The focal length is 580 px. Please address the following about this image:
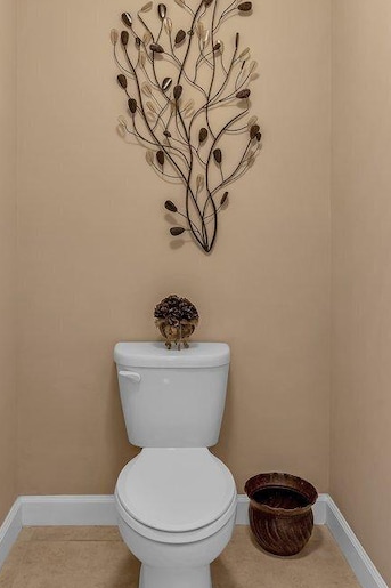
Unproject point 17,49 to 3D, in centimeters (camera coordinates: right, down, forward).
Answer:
(-67, -92, 207)

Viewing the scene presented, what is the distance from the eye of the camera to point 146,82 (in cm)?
210

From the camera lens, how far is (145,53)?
2.09 meters

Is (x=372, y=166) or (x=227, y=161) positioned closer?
(x=372, y=166)

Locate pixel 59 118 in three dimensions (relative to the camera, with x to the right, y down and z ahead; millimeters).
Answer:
(-516, -669, 2112)

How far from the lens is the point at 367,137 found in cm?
182

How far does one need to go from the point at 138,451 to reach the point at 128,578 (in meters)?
0.45

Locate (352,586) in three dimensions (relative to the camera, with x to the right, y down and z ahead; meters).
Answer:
(0.50, 0.92, 1.97)

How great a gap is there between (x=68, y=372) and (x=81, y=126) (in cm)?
94

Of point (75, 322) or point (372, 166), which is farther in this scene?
point (75, 322)

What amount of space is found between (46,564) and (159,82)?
175 cm

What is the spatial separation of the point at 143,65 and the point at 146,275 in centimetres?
80

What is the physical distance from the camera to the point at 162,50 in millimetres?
2088

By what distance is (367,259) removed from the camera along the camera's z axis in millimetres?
1855

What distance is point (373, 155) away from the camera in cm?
178

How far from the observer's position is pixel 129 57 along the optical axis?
2091 mm

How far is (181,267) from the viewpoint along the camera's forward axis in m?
2.20

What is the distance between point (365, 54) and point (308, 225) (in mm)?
661

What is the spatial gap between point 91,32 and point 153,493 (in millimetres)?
1612

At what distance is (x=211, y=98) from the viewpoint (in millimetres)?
2125
